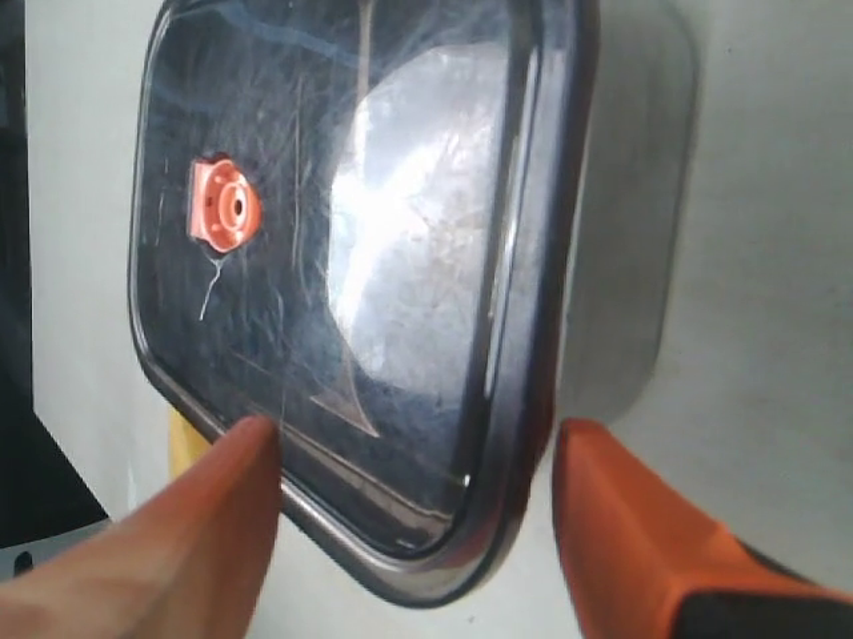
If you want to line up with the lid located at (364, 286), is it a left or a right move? left
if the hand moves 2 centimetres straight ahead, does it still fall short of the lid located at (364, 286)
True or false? true
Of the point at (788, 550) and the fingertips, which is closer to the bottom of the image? the point at (788, 550)
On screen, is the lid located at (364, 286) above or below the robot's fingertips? above
